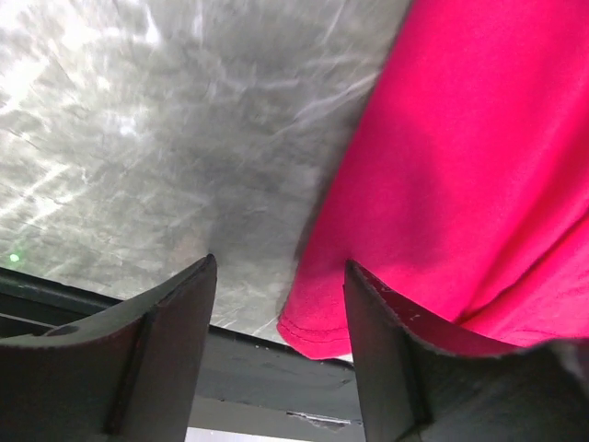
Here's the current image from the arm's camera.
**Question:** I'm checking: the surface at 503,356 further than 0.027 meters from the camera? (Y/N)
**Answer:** Y.

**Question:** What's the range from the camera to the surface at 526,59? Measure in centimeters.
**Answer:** Close to 10.1 centimeters.

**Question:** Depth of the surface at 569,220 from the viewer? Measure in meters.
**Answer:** Roughly 0.137 meters.

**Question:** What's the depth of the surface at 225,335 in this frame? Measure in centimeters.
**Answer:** Close to 19.5 centimeters.

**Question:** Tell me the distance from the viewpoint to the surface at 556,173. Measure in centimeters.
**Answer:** The depth is 12.9 centimeters.

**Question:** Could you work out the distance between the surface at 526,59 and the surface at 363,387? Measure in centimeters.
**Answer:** The distance is about 10.6 centimeters.

